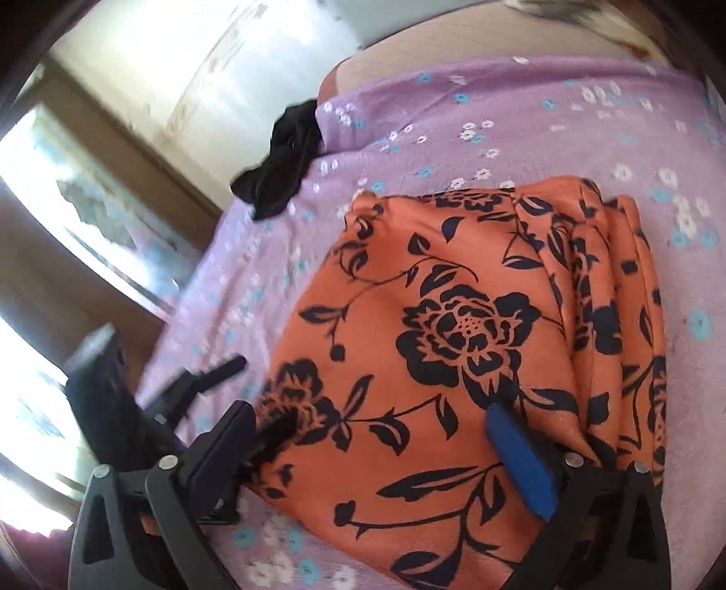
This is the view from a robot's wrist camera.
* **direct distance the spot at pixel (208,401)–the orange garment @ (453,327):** 32.3 cm
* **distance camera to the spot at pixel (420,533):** 8.0 cm
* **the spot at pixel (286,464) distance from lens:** 12.4 cm
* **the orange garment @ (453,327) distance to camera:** 13.4 cm
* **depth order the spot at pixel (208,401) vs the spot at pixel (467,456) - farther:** The spot at pixel (208,401)
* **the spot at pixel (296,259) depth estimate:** 37.6 cm
